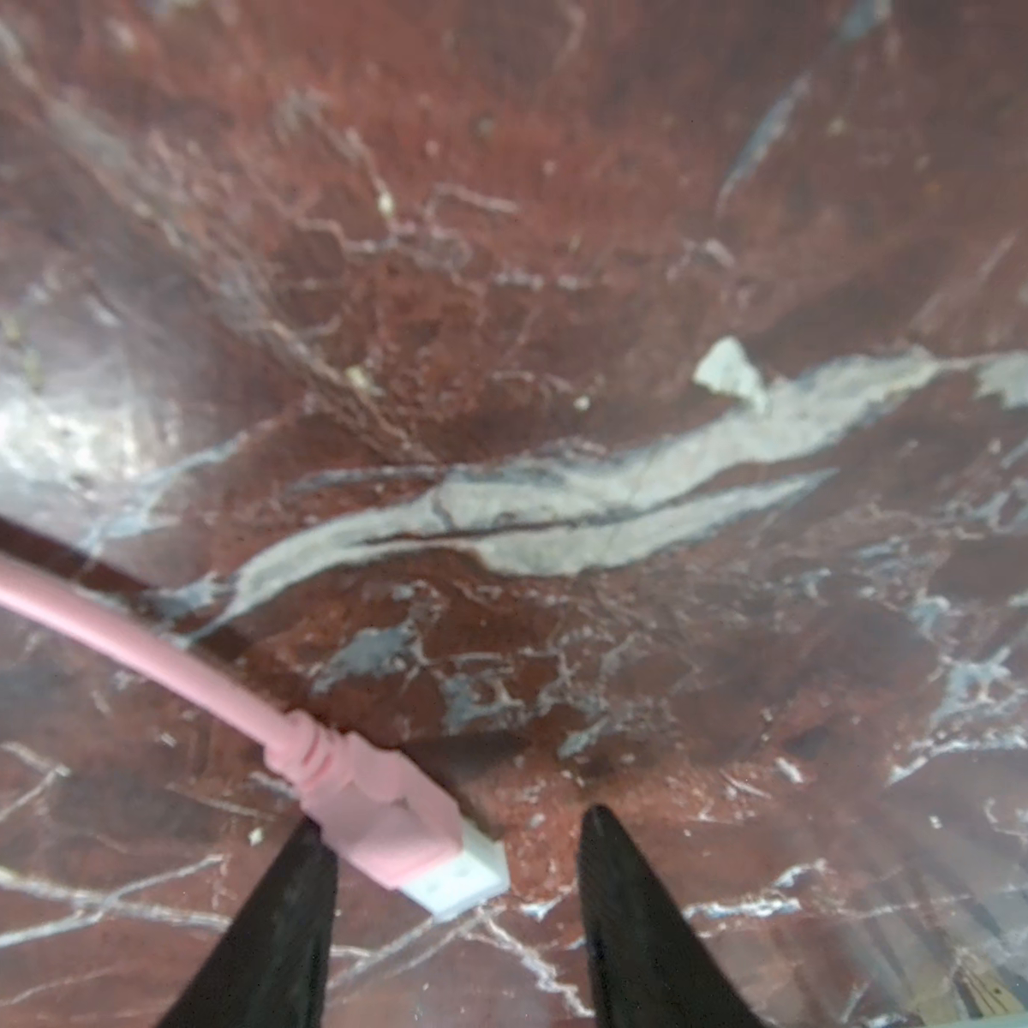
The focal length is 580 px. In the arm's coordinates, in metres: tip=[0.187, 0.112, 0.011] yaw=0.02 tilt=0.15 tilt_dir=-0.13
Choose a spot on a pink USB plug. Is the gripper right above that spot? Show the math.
Pink USB plug: pixel (393, 822)
Going straight down, the gripper lands at: (449, 833)
Error right in the image ≈ -0.009 m
Error up in the image ≈ 0.009 m
Image right, in the arm's axes = (cos(yaw), sin(yaw)) = (cos(0.02), sin(0.02)) = (1.000, 0.020)
Image up, in the arm's axes = (-sin(yaw), cos(yaw)) = (-0.020, 1.000)
Move = error right · image right + error up · image up = -0.009 · (1.000, 0.020) + 0.009 · (-0.020, 1.000) = (-0.009, 0.009) m
Target = tip + move = (0.187, 0.112) + (-0.009, 0.009) = (0.178, 0.121) m
Distance to move = √((-0.009)² + 0.009²) = 0.013 m
Lined up (within 0.02 m)? 0.013 < 0.02, so yes
